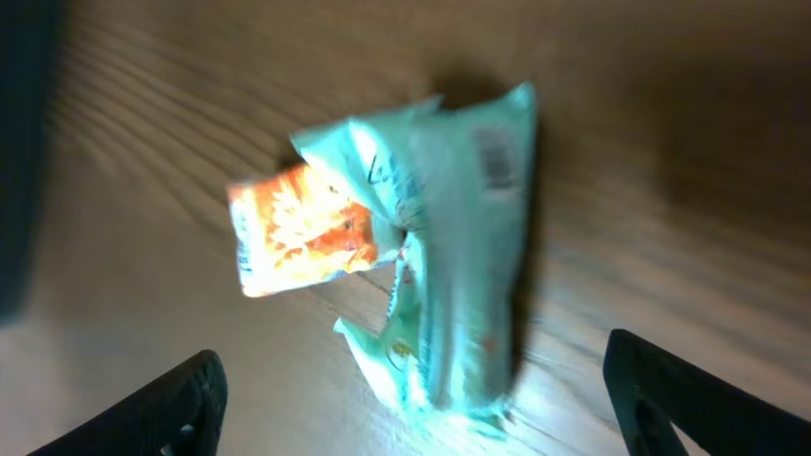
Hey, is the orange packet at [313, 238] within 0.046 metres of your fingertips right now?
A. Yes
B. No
B.

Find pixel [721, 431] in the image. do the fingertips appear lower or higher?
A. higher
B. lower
A.

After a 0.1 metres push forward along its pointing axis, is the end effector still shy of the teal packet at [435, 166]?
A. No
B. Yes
A.

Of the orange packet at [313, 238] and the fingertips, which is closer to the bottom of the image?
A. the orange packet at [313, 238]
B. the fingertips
B.

